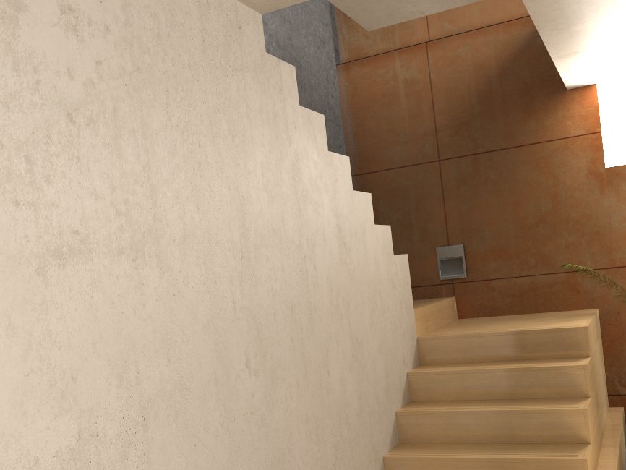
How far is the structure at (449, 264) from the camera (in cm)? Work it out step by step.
Edges: (449, 245), (453, 278)
Physical size ≈ 26.4 cm
Apparent size = sqrt((453 - 449)^2 + (278 - 245)^2) = 33 px
Focal length ≈ 640 px
Depth = focal length * physical size / apparent size = 640 * 26.4 / 33 = 512.0 cm
